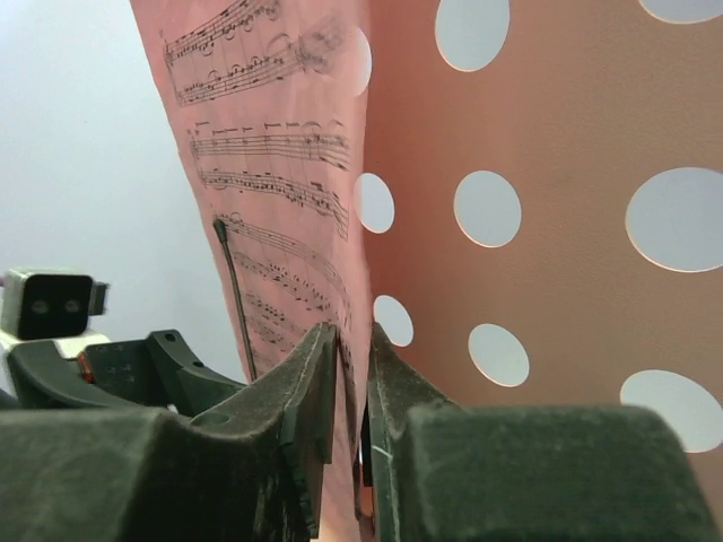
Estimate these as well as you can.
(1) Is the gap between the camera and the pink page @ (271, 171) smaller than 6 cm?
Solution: Nope.
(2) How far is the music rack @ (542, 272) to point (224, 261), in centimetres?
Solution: Roughly 15.5 cm.
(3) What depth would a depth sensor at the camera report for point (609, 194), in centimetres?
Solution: Roughly 9.0 cm.
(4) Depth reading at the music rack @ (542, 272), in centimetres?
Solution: Roughly 10.8 cm.
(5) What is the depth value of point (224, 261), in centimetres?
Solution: Roughly 21.5 cm.
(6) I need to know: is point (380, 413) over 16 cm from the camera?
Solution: Nope.
